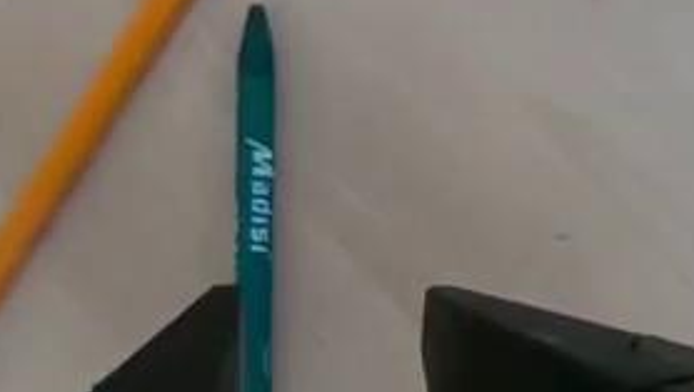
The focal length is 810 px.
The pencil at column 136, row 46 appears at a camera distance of 0.16 m.
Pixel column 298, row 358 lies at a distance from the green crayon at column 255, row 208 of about 0.03 m.
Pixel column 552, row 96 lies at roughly 0.17 m from the camera.
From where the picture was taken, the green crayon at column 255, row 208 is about 0.16 m away.
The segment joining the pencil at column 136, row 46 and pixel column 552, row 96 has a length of 0.09 m.
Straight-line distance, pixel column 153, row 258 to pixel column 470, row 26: 0.08 m.
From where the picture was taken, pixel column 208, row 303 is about 0.10 m away.
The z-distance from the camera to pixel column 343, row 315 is 0.17 m.
